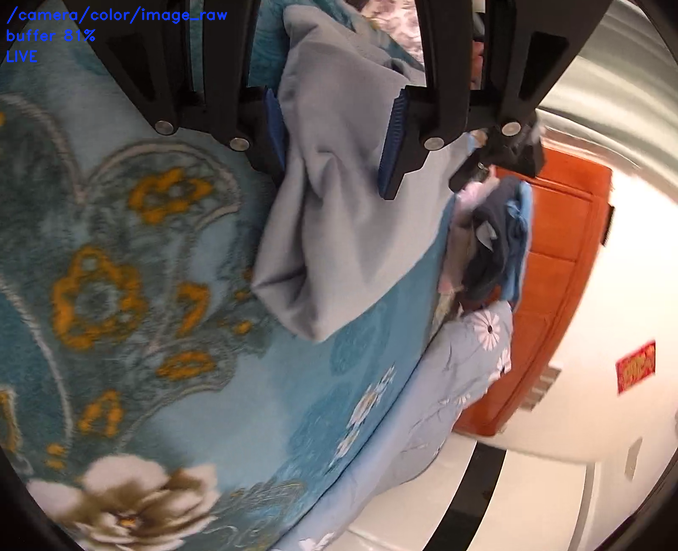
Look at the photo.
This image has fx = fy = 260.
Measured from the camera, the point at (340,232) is 11 cm away.
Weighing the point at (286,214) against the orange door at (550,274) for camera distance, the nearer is the point at (286,214).
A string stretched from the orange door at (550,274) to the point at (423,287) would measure 79 cm.
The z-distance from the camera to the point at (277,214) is 11 cm.
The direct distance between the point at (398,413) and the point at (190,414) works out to 59 cm.
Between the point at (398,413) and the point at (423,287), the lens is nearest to the point at (423,287).
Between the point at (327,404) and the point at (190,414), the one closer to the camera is the point at (190,414).
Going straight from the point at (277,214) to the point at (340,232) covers 3 cm.
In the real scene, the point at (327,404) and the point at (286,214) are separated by 22 cm, point to point.
